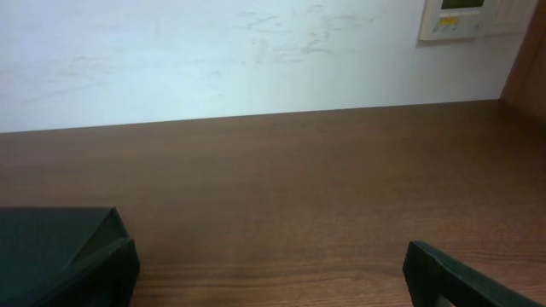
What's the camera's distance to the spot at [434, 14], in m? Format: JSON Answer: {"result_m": 0.523}
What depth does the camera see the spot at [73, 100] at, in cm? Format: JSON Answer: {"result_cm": 59.1}
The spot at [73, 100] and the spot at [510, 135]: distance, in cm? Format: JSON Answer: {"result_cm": 86.7}
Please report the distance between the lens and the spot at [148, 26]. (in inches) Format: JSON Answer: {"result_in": 20.7}
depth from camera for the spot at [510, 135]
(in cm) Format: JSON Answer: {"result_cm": 49.5}
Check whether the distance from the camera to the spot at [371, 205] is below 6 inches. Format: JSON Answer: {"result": false}
